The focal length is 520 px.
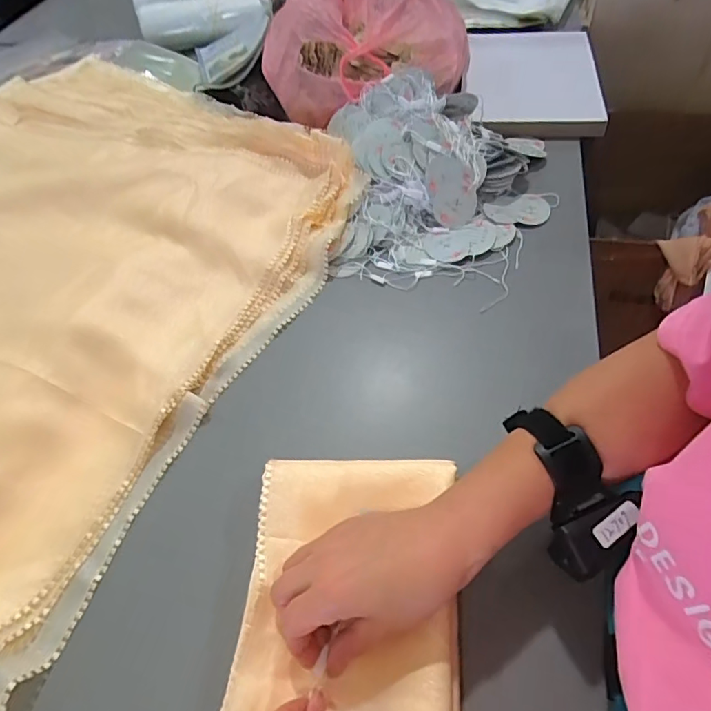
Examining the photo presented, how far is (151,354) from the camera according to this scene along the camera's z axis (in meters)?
0.516

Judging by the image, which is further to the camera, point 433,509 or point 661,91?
point 661,91

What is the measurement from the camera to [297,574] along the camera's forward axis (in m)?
0.354

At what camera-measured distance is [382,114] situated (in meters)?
0.634

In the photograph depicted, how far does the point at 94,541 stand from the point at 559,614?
0.365m

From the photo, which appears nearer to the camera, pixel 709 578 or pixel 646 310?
pixel 709 578

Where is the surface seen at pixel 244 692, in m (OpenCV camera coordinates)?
(-0.072, 0.220, 0.351)

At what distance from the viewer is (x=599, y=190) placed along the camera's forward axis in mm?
974

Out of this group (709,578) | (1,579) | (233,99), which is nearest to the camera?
(709,578)

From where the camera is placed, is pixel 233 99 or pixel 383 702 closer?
pixel 383 702

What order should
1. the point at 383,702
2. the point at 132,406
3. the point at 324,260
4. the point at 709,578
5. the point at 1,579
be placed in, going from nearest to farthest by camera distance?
the point at 709,578
the point at 383,702
the point at 1,579
the point at 132,406
the point at 324,260

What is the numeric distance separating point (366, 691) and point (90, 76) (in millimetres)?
917

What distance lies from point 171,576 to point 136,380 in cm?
33.7

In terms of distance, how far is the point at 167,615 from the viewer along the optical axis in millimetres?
672

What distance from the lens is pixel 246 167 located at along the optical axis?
652 millimetres

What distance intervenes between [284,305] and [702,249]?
57.6 centimetres

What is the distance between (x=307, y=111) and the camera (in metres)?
0.689

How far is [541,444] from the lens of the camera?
1.122ft

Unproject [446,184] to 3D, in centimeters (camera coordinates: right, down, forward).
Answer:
(10.6, -19.8, 59.1)

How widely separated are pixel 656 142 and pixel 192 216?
78.6 centimetres

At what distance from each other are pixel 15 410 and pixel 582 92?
0.990m

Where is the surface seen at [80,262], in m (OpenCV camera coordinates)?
(-0.299, -0.102, 0.579)

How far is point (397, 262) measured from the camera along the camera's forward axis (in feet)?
1.913
